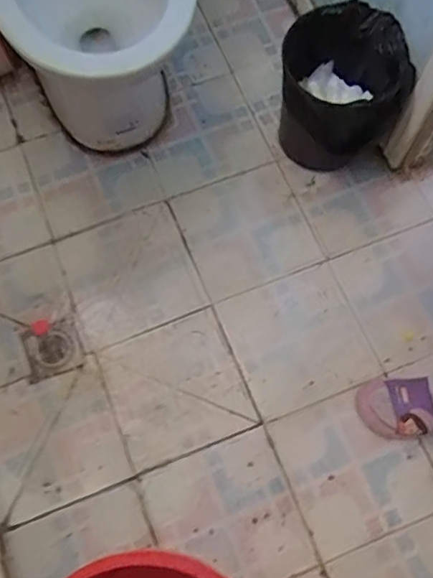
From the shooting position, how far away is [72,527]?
0.95 m

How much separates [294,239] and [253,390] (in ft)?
1.04

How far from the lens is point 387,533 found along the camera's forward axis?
0.95 metres

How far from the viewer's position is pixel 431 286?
43.33 inches

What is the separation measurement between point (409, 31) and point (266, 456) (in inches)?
30.36

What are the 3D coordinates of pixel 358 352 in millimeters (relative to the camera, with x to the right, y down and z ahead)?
(261, 118, 1056)

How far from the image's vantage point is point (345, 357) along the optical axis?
1.05 m

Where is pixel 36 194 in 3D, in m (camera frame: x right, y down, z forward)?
(-0.369, -0.194, 1.162)

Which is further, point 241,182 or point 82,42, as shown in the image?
point 241,182

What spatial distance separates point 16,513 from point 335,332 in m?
0.64

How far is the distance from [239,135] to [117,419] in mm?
637

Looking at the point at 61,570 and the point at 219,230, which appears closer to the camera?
the point at 61,570

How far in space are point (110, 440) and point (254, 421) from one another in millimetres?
257

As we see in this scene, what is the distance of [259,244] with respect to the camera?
45.19 inches

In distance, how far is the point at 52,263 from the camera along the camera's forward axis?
111.7 centimetres

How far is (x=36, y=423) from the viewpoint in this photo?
1010 millimetres

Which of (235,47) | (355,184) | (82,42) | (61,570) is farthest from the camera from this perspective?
(235,47)

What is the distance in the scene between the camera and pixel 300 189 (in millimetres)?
1183

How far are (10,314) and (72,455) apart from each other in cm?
30.1

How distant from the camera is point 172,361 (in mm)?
1050

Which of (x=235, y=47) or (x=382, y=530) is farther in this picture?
(x=235, y=47)

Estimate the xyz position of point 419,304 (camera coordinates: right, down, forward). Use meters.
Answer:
(0.386, 0.030, 1.090)

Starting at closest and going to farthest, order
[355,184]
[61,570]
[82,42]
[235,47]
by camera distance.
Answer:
[61,570] < [82,42] < [355,184] < [235,47]
